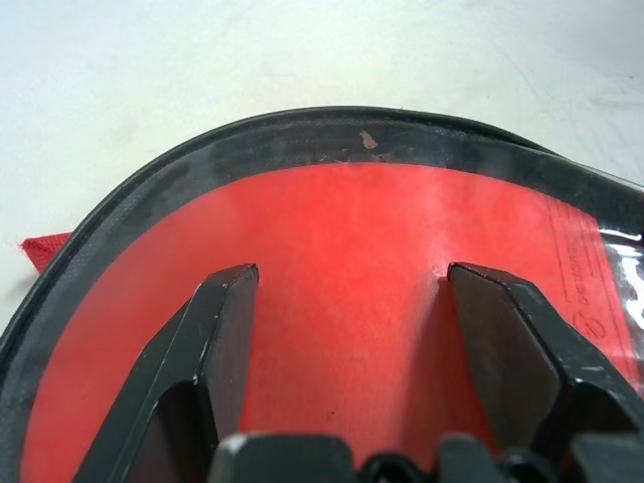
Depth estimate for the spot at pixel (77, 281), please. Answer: The spot at pixel (77, 281) sits about 4.2 in away.
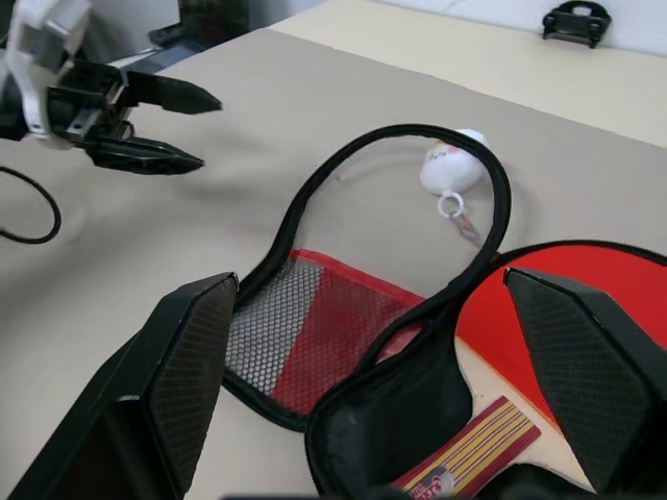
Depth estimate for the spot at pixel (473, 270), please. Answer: The spot at pixel (473, 270) sits about 11.2 in away.
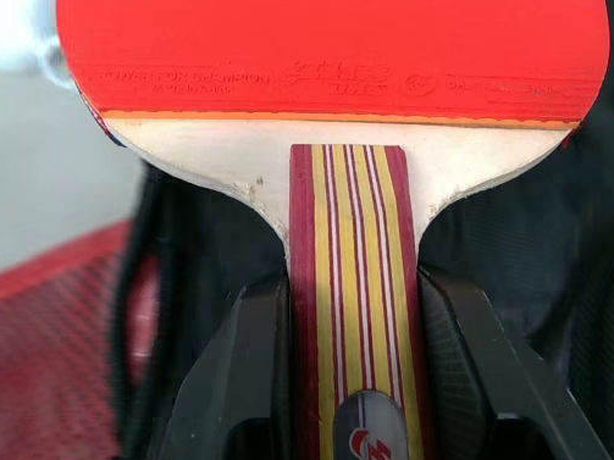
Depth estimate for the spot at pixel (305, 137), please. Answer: The spot at pixel (305, 137) sits about 4.3 in away.
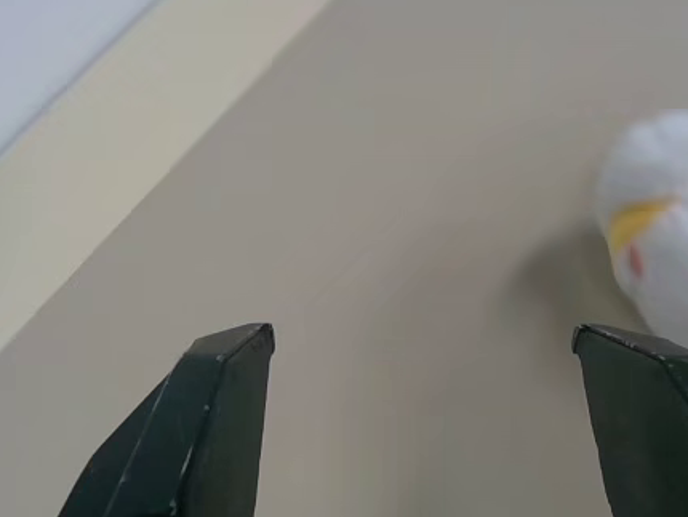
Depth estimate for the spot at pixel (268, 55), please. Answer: The spot at pixel (268, 55) sits about 15.1 in away.
